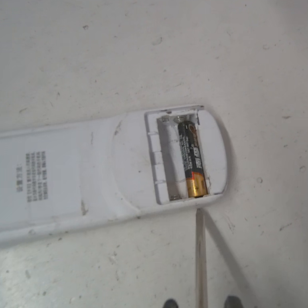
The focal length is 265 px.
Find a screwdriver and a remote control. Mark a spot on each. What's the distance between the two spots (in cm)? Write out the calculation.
Screwdriver: at (201, 257), depth ≈ 14.4 cm
Remote control: at (72, 178), depth ≈ 14.2 cm
Offset in the image plane ≈ 7.9 cm
Depth offset = 14.4 - 14.2 = 0.2 cm
Straight-line distance = √(offset in the image plane² + depth offset²) = √(7.9² + 0.2²) = 7.9 cm
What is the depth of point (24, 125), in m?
0.157
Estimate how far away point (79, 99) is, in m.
0.166
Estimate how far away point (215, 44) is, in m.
0.192
